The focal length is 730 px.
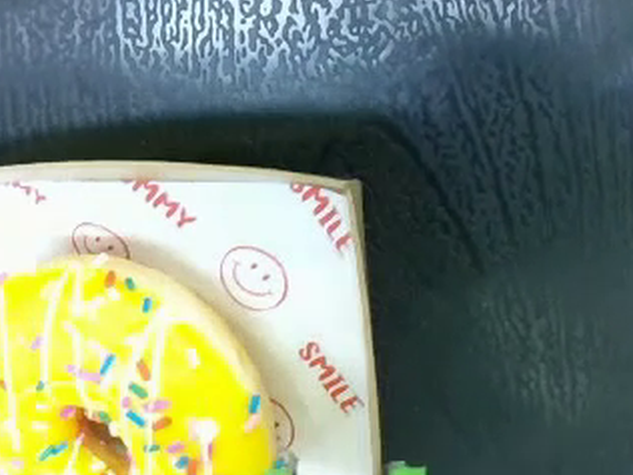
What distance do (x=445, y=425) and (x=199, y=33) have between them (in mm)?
127

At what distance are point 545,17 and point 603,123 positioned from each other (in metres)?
0.03

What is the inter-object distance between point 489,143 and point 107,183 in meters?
0.09

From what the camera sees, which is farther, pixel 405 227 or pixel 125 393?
pixel 405 227

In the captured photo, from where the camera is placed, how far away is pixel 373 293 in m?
0.19

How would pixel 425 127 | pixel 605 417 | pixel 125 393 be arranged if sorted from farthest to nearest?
pixel 605 417, pixel 425 127, pixel 125 393

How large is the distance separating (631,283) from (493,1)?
0.268ft

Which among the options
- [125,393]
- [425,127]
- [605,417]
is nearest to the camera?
[125,393]

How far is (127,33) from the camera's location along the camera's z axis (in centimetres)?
17.3

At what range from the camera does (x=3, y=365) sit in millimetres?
155

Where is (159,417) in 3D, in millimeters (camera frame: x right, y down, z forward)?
(-33, 37, 146)

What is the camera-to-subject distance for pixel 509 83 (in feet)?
0.55

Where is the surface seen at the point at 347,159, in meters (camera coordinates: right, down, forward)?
(0.008, -0.019, 0.178)

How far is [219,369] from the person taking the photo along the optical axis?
0.15 m

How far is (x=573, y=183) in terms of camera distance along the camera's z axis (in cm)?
17.3

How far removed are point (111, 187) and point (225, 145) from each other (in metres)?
0.04

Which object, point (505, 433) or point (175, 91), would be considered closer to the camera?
point (175, 91)

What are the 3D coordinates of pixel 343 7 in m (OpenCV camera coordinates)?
(0.006, -0.054, 0.165)

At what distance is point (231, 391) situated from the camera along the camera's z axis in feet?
0.48

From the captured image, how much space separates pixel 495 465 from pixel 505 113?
0.10m

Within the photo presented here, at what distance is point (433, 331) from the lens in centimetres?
19.2

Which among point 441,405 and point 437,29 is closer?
point 437,29

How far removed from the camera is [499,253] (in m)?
0.18
